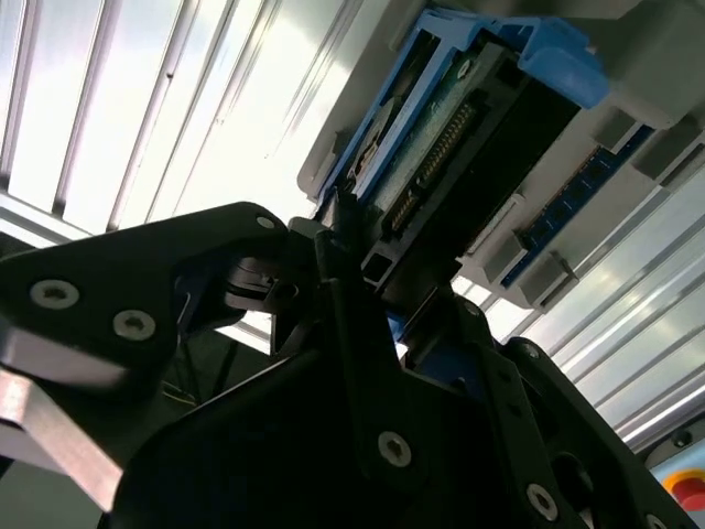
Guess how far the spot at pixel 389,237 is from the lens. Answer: Roughly 4.6 inches from the viewpoint.
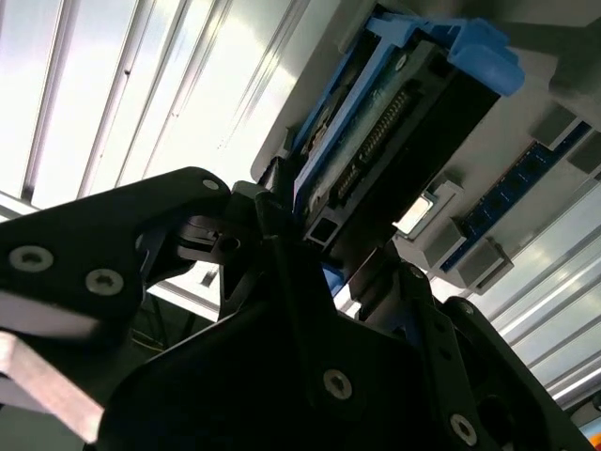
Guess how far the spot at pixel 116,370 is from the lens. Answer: Roughly 2.5 inches from the viewpoint.
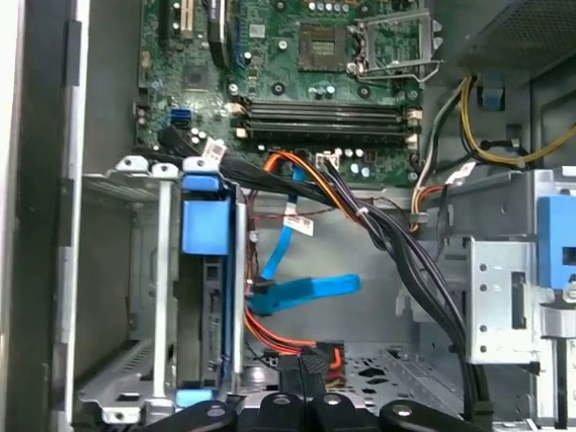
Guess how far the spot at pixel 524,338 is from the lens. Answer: Roughly 8.0 inches from the viewpoint.
